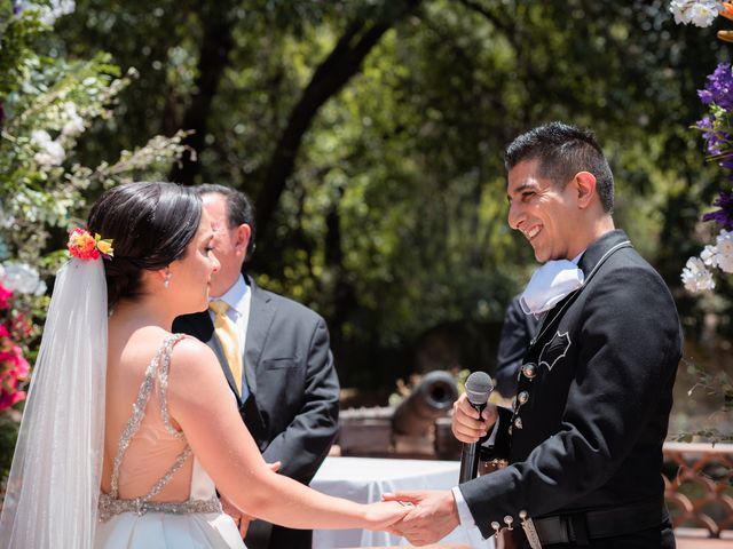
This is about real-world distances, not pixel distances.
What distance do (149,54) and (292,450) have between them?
7.41 m

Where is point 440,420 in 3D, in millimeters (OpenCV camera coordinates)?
(542, 1071, 7219)

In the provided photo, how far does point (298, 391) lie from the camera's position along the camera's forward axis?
427cm

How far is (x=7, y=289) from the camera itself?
4.86m

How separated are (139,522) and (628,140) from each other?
11.6 meters

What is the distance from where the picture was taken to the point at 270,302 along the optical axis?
14.6 ft

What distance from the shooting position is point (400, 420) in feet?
23.9

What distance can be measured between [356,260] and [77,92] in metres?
10.3

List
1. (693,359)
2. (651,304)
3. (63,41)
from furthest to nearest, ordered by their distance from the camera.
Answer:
(63,41) > (693,359) > (651,304)

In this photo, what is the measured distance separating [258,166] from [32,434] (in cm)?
987

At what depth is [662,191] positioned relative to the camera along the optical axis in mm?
20875

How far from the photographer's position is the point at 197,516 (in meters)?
3.01

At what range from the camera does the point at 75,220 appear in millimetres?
5383

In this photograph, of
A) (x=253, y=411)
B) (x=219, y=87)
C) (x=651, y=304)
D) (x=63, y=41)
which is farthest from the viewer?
(x=219, y=87)

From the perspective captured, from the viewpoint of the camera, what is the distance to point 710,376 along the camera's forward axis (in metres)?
3.22

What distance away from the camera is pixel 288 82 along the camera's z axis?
13477 millimetres

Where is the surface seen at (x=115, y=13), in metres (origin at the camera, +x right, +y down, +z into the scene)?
(-2.51, -2.61, 9.81)

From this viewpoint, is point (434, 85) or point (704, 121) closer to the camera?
point (704, 121)

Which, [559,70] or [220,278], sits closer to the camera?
[220,278]

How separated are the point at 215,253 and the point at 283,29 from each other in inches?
237

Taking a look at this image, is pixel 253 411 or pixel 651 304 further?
pixel 253 411

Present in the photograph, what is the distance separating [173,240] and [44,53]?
5.93 m

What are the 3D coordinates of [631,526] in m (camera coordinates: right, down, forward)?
(0.75, 0.71, 2.77)
